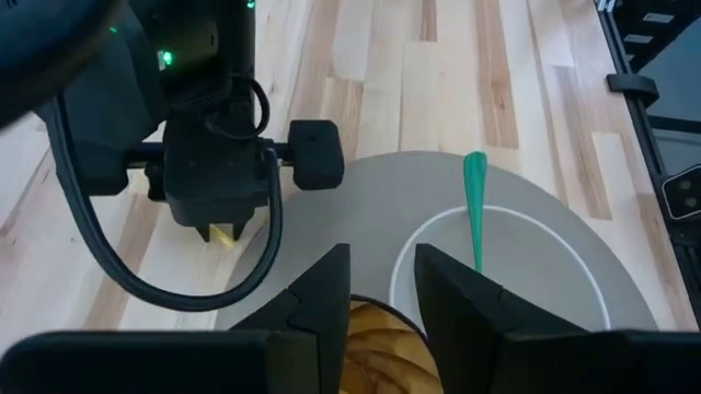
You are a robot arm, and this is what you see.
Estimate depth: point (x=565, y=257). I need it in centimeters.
24.3 centimeters.
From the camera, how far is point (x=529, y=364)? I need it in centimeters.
5.1 centimeters.
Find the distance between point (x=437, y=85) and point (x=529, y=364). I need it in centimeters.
39.9 centimeters.
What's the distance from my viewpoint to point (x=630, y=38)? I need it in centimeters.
62.5 centimeters.
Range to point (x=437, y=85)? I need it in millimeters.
411 millimeters.
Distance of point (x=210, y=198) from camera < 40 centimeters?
Yes.
